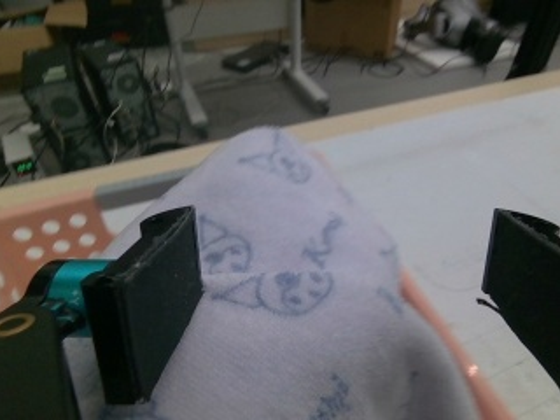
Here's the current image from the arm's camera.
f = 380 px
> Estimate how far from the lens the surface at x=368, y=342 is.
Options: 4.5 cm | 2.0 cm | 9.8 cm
9.8 cm
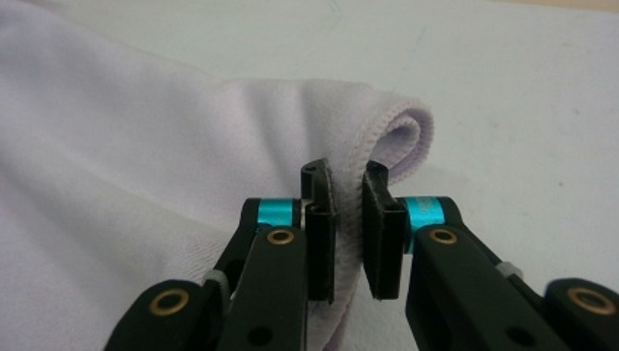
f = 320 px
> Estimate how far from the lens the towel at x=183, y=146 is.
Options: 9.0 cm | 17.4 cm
17.4 cm
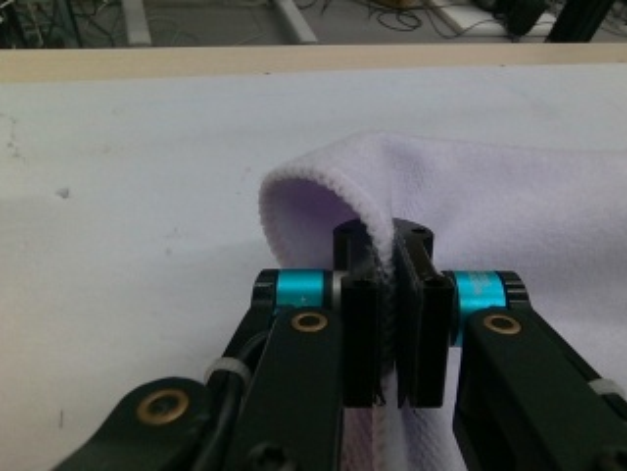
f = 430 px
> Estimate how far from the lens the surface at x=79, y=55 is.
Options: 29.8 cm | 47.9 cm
29.8 cm
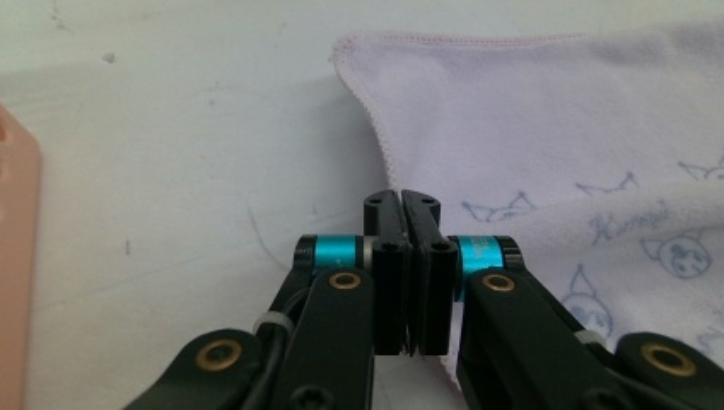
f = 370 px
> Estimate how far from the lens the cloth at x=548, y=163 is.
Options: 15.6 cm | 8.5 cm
15.6 cm
